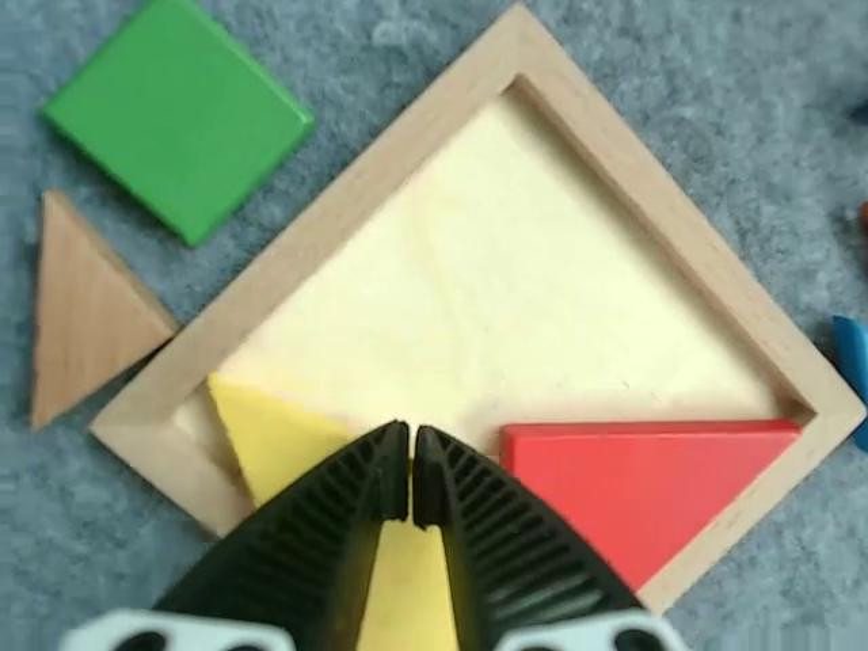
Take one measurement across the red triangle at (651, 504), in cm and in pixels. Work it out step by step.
Physical size ≈ 3.7 cm
Edge pixels: (650, 424), (652, 577)
Size in pixels = √((652 - 650)² + (577 - 424)²) = 153 px
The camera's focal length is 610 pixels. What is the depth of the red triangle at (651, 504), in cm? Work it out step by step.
Depth = focal length · physical size / size in pixels = 610 · 3.7 / 153 = 14.8 cm
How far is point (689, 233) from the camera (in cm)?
13.2
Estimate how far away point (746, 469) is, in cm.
14.0
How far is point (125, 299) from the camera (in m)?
0.118
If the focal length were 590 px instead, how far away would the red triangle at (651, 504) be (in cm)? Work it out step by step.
Depth = focal length · physical size / size in pixels = 590 · 3.7 / 153 = 14.3 cm
